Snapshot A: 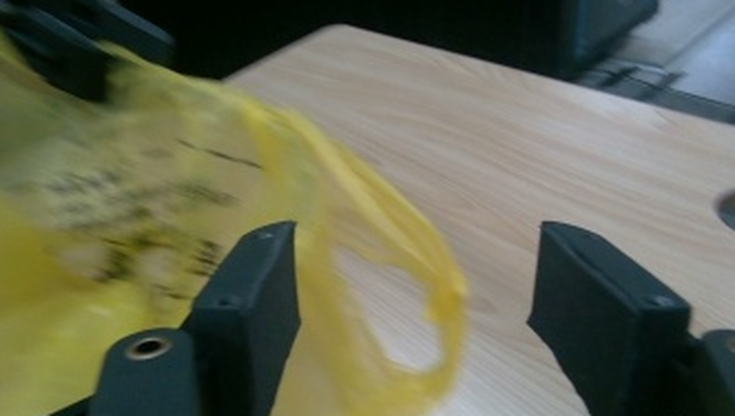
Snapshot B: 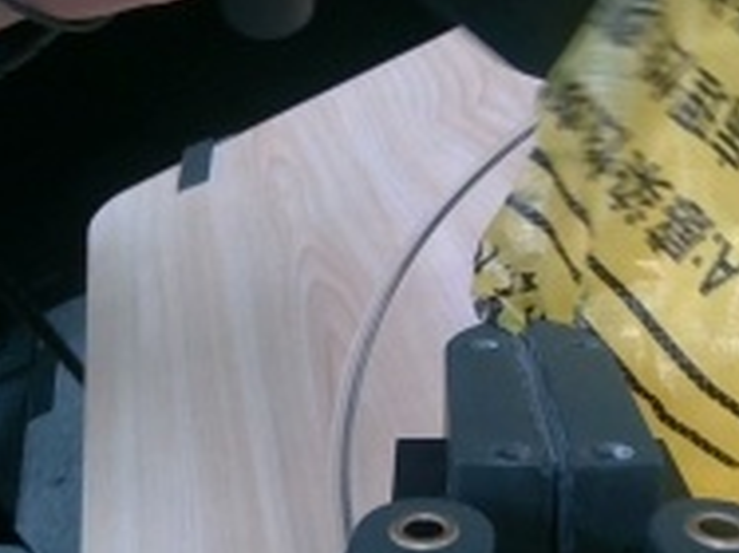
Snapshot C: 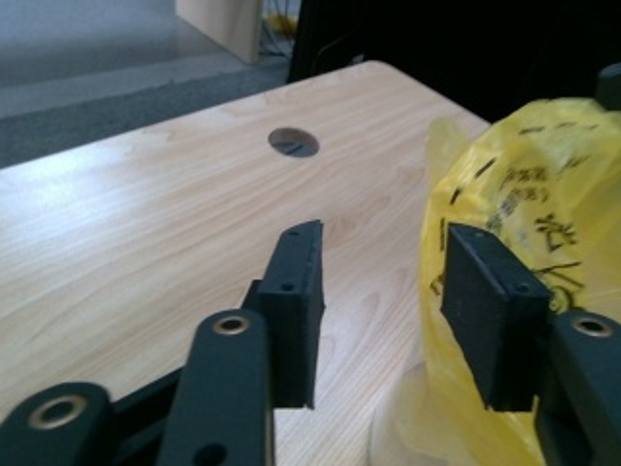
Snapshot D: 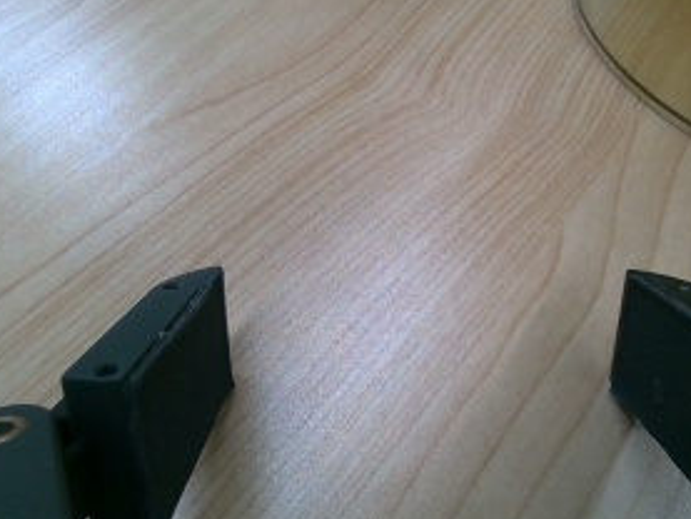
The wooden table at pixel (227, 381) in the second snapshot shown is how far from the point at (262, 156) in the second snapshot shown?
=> Roughly 0.178 metres.
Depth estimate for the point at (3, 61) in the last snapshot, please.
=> Roughly 0.153 metres.
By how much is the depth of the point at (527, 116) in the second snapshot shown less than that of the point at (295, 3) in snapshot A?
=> 0.825 metres.
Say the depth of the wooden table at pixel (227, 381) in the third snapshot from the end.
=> Roughly 0.401 metres.
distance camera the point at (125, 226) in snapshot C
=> Roughly 0.299 metres.
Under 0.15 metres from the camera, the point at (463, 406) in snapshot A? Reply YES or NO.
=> NO.
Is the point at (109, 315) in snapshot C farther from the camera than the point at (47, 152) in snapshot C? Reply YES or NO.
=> NO.
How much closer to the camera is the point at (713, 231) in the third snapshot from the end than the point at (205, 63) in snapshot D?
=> 0.023 metres.
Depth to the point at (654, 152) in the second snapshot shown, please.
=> Roughly 0.129 metres.
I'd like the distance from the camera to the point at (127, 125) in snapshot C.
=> Roughly 1.446 metres.
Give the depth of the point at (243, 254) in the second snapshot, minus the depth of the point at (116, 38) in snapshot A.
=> 0.241 metres.
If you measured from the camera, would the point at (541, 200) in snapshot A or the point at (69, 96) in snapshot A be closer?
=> The point at (69, 96) in snapshot A.
